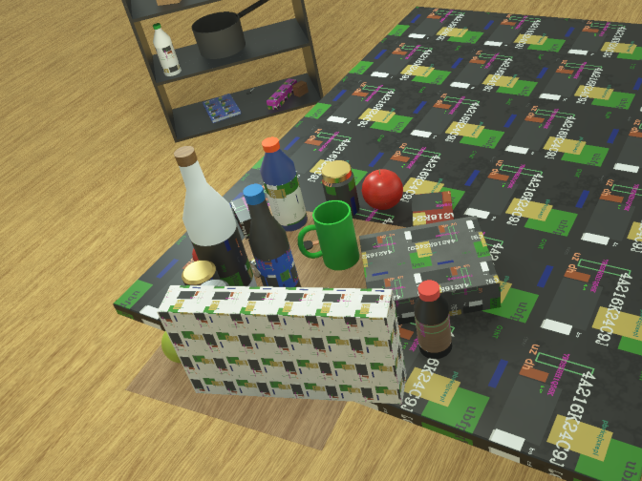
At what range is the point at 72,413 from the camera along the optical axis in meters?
2.01

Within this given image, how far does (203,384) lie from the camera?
1.07 meters

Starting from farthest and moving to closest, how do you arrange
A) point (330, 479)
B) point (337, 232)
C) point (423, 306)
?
1. point (330, 479)
2. point (337, 232)
3. point (423, 306)

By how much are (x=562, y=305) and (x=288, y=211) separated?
517 mm

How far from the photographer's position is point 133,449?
1.88 metres

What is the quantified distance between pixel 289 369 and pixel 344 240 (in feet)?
0.92

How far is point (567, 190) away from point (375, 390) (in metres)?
0.57

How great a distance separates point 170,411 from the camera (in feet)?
6.40

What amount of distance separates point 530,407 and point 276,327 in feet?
1.20

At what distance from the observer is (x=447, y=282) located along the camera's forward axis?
108.9 cm

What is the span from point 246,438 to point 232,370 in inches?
34.19

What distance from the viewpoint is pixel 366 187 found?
131.3 cm

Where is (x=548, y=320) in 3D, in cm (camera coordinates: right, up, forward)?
(34.8, -12.2, 106.9)

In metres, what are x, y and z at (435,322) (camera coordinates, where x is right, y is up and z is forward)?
(0.162, -0.116, 1.001)

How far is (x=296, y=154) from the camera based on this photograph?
154.7 centimetres

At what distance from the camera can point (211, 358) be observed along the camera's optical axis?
1022mm

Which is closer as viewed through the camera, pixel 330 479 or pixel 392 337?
pixel 392 337

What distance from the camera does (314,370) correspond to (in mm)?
993

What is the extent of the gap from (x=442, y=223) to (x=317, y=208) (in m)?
0.21

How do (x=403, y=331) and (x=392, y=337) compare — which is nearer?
(x=392, y=337)

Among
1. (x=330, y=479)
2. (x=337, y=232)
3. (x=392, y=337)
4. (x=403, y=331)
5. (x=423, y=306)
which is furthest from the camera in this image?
(x=330, y=479)

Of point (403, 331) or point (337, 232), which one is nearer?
point (403, 331)

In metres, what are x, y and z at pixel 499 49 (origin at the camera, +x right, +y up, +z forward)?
(0.443, 0.477, 1.745)
